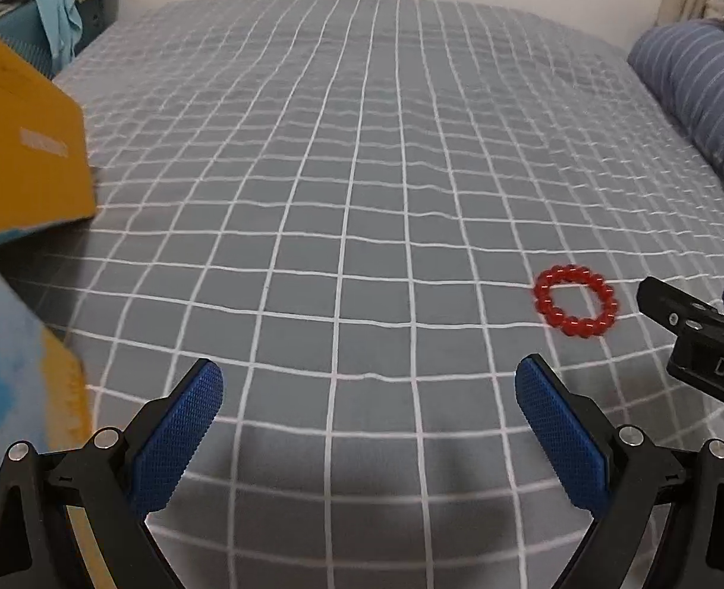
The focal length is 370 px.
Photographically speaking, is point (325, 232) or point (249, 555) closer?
point (249, 555)

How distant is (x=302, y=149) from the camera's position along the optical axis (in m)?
0.355

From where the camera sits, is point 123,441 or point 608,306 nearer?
point 123,441

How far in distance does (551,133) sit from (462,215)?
264 millimetres

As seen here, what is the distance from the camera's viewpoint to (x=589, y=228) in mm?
311

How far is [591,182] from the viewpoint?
36.6 centimetres

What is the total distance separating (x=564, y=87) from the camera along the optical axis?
1.788 feet

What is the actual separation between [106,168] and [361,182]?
306 millimetres

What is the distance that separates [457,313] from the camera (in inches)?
9.47

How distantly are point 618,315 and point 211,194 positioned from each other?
367mm

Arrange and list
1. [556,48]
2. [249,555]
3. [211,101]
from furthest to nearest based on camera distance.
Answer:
[556,48] > [211,101] > [249,555]

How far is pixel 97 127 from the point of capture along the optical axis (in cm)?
39.4

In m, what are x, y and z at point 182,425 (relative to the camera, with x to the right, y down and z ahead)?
(-0.048, 0.037, 0.087)

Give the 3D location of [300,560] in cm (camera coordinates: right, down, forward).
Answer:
(-3.1, 13.2, 14.4)

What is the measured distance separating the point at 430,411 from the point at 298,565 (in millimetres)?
112

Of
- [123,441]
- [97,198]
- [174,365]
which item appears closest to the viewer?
[123,441]

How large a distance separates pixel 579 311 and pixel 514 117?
33.4 centimetres

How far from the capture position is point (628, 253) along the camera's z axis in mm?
292

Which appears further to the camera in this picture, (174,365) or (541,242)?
(541,242)

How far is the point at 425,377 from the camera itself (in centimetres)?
21.2

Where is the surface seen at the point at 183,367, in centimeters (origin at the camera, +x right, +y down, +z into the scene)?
(-10.8, 4.6, 20.1)

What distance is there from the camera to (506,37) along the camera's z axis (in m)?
0.597

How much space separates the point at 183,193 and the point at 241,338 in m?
0.175
